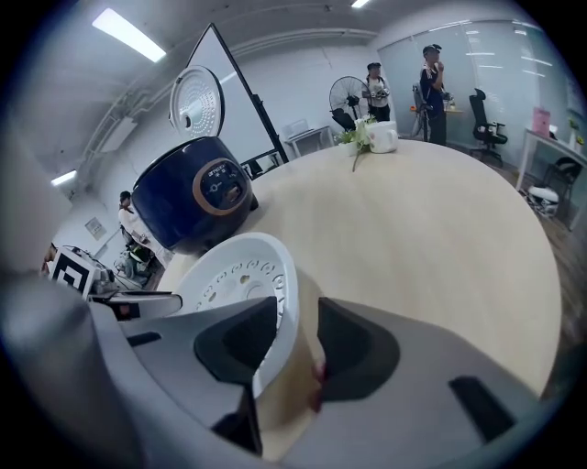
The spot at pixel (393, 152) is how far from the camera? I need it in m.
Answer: About 0.338 m
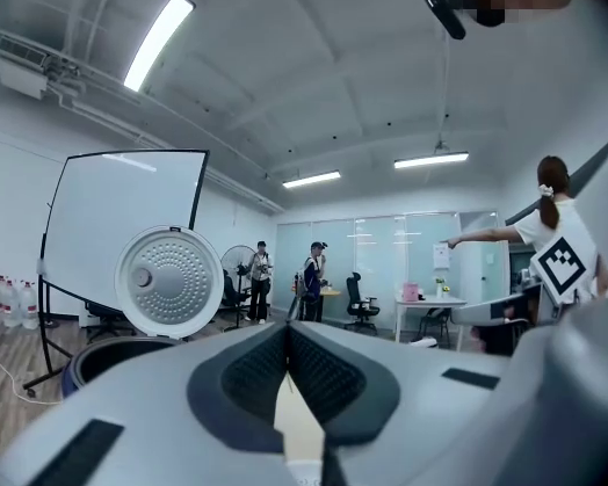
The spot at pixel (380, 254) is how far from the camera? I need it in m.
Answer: About 3.605 m
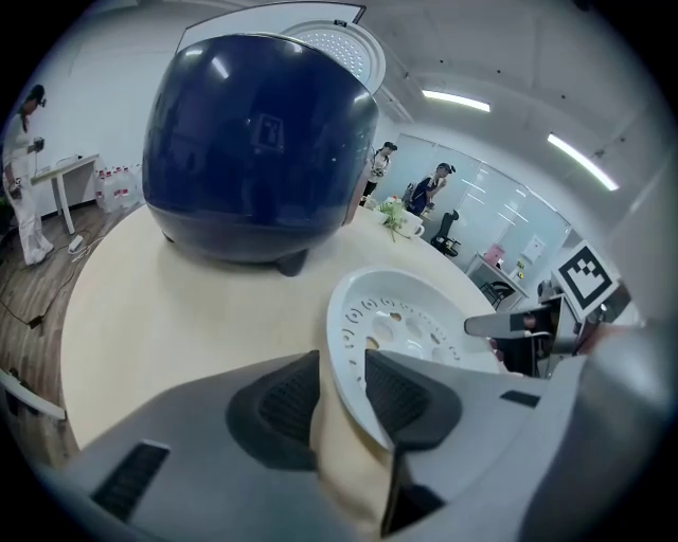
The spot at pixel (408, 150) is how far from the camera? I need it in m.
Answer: About 3.167 m
